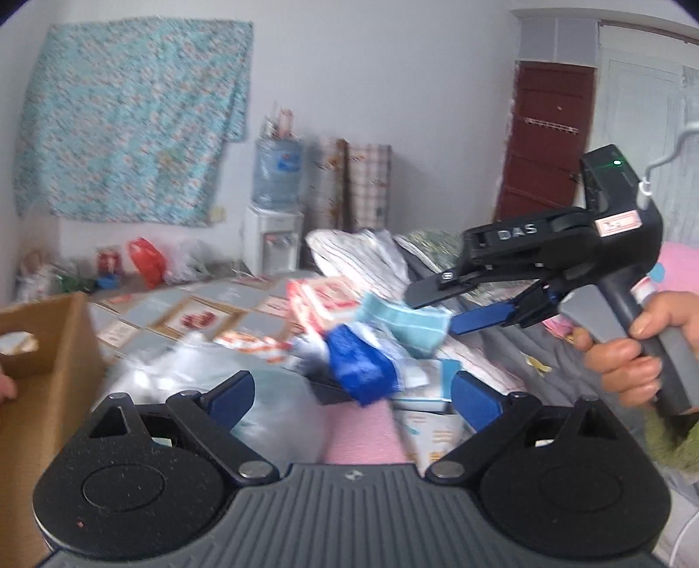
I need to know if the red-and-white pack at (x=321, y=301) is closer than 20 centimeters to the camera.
No.

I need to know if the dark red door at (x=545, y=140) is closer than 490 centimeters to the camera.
Yes.

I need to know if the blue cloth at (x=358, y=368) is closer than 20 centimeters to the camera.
No.

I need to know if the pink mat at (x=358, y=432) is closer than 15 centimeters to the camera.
No.

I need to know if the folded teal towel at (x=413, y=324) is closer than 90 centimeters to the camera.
Yes.

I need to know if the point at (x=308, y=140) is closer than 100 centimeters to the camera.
No.

